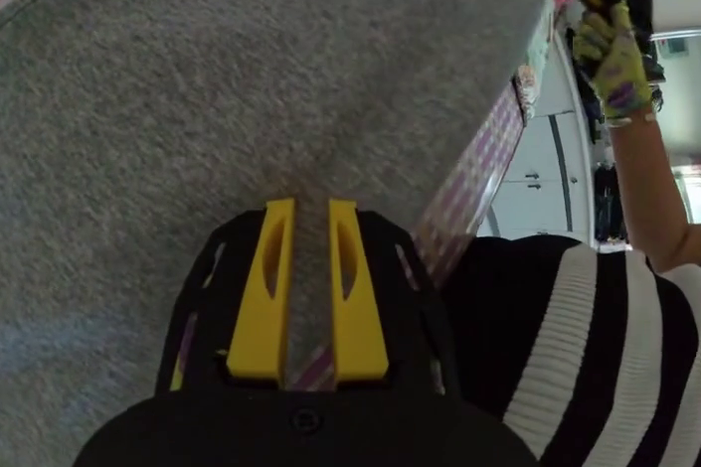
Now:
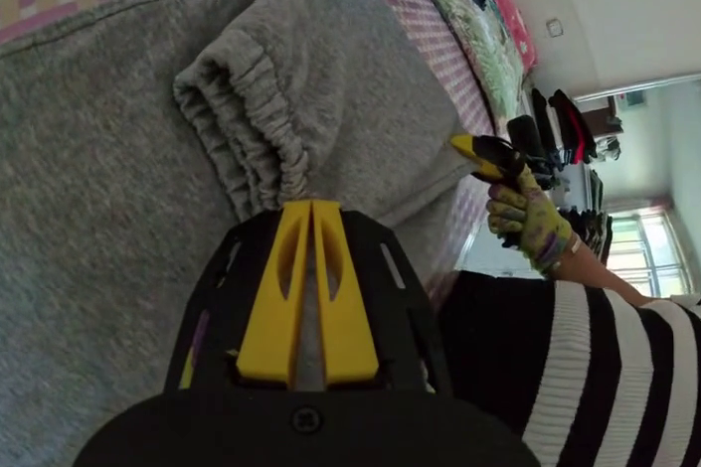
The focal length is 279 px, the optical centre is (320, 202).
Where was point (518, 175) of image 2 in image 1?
moved
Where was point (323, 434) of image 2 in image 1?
on the gripper
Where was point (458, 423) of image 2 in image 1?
on the gripper
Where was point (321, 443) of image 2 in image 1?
on the gripper
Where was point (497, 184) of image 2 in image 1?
moved
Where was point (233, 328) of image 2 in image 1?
on the gripper
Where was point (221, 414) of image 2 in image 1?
on the gripper
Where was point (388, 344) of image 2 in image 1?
on the gripper
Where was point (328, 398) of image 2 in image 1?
on the gripper
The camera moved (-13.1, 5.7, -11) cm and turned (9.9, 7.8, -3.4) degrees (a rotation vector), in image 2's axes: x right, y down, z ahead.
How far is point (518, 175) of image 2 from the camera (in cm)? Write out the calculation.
Same point in image 1: it moved, so can't triangulate
Depth by eye ~ 30.0 cm
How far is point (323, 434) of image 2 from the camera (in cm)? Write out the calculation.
Same point in image 1: it moves with the camera, so can't triangulate
Depth by eye ~ 4.3 cm
